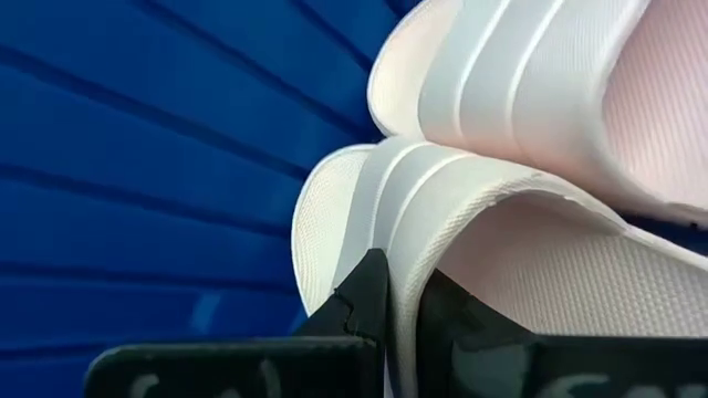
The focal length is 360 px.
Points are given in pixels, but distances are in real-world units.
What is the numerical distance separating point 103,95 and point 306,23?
0.265 ft

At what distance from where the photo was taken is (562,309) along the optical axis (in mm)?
129

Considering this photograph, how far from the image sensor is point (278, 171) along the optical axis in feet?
0.546

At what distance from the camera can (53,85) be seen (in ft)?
0.343

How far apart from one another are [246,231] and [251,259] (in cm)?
1.6

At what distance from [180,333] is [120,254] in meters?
0.051

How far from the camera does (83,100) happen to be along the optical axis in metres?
0.110

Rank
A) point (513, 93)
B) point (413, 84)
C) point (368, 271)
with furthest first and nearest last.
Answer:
point (413, 84) → point (513, 93) → point (368, 271)

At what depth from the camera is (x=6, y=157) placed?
103 mm

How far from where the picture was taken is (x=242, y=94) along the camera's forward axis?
14.2cm

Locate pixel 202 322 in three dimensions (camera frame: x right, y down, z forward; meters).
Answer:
(-0.073, 0.057, 0.169)

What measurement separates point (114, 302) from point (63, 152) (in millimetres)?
61

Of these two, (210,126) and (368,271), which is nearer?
(368,271)

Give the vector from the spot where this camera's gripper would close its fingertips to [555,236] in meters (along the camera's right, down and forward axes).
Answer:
(0.061, -0.007, 0.017)

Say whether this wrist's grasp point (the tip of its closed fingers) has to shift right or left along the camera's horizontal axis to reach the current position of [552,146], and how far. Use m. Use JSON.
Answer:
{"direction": "right", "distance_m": 0.054}

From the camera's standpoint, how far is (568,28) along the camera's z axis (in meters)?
0.107

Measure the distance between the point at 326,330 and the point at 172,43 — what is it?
0.112 meters

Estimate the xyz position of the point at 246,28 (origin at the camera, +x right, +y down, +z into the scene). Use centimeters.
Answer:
(-4.2, -6.5, 13.4)

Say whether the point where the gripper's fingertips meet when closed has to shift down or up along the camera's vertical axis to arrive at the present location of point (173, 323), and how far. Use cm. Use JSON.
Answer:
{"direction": "down", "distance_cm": 3.6}

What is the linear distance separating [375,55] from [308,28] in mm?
42

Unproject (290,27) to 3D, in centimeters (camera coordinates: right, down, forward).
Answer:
(-2.7, -7.1, 14.5)

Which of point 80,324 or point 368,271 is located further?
point 80,324

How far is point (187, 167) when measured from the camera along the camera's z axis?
0.138m

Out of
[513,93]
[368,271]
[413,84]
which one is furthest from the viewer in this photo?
[413,84]

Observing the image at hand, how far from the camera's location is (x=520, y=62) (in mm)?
120

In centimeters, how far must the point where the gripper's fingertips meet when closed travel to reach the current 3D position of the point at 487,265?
5.0

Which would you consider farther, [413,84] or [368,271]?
[413,84]
